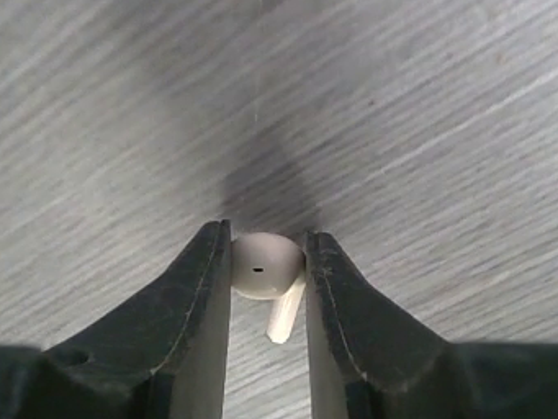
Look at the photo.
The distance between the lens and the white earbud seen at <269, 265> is 15 cm.
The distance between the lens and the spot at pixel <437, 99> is 14 cm.
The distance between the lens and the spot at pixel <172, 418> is 8 cm.
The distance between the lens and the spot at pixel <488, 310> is 16 cm.
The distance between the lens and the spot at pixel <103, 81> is 14 cm.
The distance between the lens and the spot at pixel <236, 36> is 13 cm.
